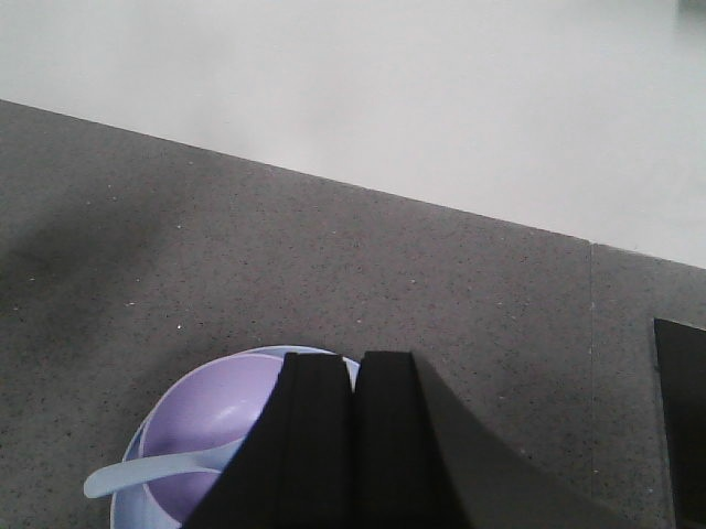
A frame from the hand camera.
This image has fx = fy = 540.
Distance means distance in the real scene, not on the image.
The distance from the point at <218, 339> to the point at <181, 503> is 158 mm.
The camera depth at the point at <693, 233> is 597 mm.
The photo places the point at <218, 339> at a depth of 504 mm.
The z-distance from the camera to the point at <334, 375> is 102 mm.
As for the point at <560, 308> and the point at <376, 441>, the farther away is the point at <560, 308>.
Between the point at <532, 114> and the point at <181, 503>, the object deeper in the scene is the point at <532, 114>.
